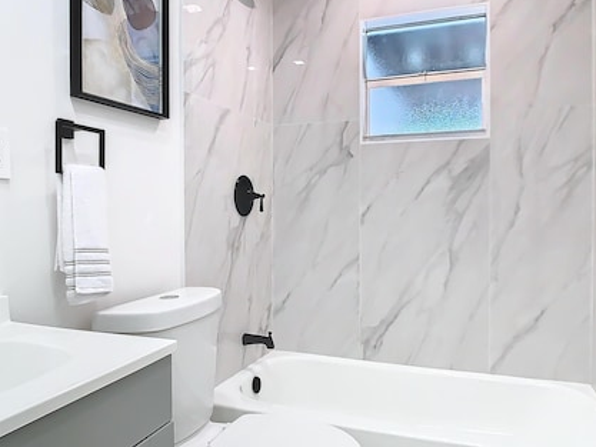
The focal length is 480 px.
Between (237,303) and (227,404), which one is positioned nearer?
(227,404)

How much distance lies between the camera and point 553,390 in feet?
6.89

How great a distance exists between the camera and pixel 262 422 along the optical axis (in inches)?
62.5

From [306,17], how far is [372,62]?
16.9 inches

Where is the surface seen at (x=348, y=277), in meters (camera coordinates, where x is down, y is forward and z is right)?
(0.29, 2.51, 0.26)

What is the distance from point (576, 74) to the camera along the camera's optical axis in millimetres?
2130

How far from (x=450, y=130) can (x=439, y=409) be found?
1341 millimetres

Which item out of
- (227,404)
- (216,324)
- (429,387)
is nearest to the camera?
(216,324)

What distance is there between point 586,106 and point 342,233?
1261mm

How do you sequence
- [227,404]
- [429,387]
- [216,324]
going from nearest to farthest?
[216,324] < [227,404] < [429,387]

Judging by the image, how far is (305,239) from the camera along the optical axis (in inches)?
102

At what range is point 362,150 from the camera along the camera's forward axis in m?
2.47

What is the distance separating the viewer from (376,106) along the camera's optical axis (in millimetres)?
2490

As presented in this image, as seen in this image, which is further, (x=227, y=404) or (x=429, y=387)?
(x=429, y=387)

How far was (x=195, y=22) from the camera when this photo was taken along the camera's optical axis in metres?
1.95

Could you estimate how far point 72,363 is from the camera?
88cm

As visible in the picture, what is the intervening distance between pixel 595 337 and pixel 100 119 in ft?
7.14

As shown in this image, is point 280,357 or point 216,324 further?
point 280,357

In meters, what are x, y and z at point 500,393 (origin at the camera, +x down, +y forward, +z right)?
(0.77, 2.18, 0.92)

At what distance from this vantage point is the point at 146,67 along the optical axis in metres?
1.65

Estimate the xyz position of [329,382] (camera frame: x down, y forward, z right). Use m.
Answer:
(0.81, 2.45, 0.16)

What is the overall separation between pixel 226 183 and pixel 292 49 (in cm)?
89

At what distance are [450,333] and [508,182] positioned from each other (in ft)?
2.55
